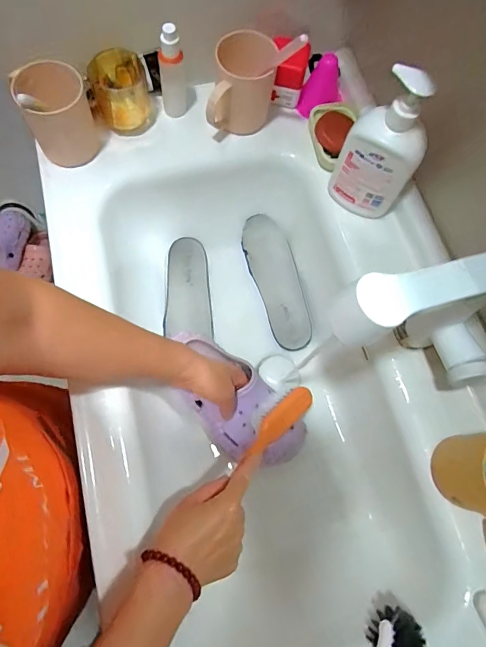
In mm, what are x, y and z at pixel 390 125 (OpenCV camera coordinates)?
(170, -229, 459)

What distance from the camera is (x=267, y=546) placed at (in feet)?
1.72

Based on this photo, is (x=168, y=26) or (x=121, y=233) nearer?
(x=168, y=26)

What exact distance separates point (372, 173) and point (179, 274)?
1.075 ft

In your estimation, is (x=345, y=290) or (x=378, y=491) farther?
(x=345, y=290)

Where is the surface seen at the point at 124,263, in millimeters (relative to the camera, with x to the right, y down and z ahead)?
(-206, -104, 669)

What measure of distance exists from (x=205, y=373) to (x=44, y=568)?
24.1 centimetres

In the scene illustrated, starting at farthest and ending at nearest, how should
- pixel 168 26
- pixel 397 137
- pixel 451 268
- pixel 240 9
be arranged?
pixel 240 9
pixel 168 26
pixel 397 137
pixel 451 268

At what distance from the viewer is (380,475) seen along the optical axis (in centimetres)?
53.8

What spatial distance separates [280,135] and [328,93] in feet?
0.35

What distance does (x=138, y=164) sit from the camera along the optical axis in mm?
595

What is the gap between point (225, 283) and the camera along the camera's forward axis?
0.69 m

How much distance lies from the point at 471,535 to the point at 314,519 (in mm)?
181

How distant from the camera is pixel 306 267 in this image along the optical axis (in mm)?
669

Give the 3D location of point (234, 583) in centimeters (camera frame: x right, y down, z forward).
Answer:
(-1.1, 32.3, 49.6)

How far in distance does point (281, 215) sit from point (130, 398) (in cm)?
38.4

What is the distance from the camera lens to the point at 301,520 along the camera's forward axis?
0.54 meters

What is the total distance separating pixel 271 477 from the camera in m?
0.57

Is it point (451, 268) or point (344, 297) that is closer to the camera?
point (451, 268)

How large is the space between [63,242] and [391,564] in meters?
0.64

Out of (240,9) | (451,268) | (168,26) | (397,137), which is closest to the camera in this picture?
(451,268)

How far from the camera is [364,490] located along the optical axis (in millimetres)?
537

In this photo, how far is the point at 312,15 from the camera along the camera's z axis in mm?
610
